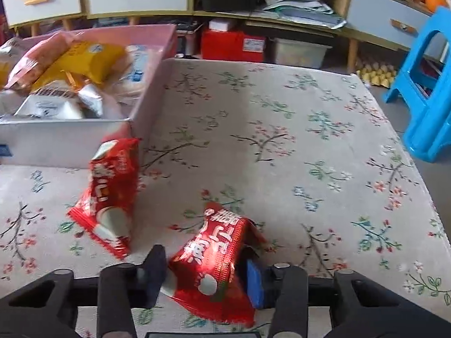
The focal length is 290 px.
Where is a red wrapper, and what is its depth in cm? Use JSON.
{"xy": [104, 210], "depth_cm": 15.9}
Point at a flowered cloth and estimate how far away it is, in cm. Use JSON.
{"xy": [295, 150], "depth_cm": 23.4}
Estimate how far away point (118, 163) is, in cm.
16.4
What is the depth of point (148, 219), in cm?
18.3
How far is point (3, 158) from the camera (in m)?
0.200
